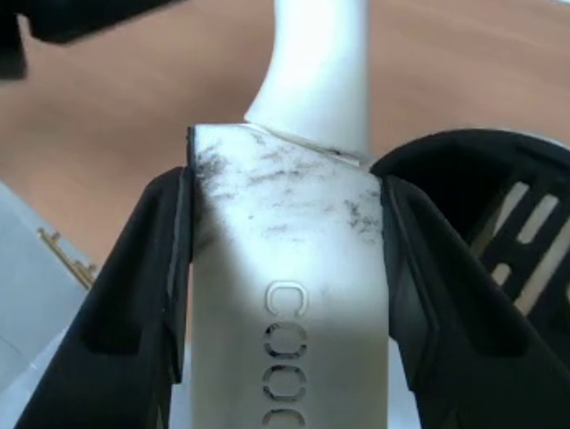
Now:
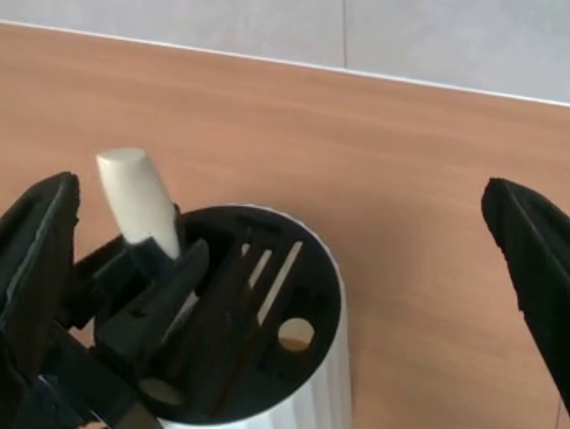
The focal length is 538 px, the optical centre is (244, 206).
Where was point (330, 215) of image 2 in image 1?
hidden
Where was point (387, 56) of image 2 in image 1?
out of view
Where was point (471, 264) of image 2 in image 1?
out of view
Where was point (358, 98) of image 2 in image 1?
out of view
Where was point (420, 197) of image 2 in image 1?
out of view
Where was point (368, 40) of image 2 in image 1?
out of view
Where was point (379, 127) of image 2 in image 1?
out of view
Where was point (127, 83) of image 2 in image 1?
out of view
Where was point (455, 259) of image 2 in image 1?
out of view
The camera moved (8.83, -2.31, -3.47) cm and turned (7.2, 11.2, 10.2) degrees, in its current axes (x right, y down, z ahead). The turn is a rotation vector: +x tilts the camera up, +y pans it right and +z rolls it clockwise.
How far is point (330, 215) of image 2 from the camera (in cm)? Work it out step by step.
Same point in image 1: hidden, so can't triangulate
Estimated depth ≈ 62.6 cm
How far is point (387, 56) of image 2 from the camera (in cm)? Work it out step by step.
Same point in image 1: out of view, so can't triangulate
Estimated depth ≈ 69.8 cm
